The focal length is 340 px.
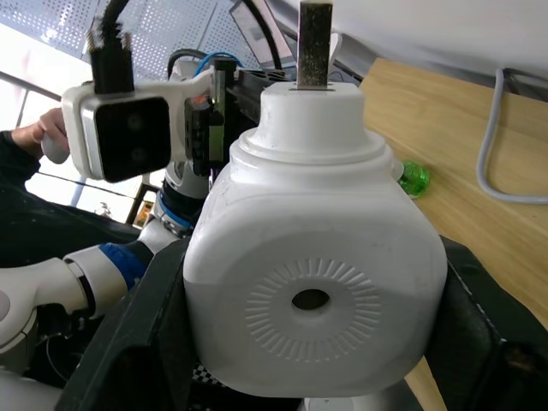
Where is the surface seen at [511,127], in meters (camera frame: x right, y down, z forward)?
(0.229, -0.078, 0.324)

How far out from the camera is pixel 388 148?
0.08 m

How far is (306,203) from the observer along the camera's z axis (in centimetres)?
6.6

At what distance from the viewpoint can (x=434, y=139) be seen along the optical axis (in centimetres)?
40.3

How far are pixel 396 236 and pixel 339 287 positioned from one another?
1.6 cm

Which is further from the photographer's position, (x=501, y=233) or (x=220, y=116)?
(x=501, y=233)

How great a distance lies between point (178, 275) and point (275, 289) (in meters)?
0.02

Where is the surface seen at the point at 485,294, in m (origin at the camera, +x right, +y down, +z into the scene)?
(0.040, 0.017, 0.064)

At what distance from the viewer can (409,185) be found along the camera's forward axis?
1.293 feet

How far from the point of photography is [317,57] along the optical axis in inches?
2.88

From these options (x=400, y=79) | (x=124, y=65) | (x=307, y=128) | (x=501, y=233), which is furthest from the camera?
(x=400, y=79)

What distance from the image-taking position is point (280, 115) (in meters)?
0.07

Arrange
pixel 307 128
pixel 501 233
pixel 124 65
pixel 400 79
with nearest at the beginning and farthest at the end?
1. pixel 307 128
2. pixel 124 65
3. pixel 501 233
4. pixel 400 79

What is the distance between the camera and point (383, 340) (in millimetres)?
77

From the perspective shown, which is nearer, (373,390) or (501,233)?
(373,390)

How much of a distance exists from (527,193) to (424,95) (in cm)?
20.3

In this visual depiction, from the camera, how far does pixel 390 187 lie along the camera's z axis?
0.07 m

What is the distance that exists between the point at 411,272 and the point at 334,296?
0.02m

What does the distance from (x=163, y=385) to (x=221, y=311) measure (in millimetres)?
18

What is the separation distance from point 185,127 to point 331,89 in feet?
0.41

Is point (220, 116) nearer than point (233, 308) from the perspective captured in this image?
No

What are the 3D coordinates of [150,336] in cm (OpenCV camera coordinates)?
(-2.2, 2.2, 5.8)

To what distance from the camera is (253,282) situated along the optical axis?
0.231ft
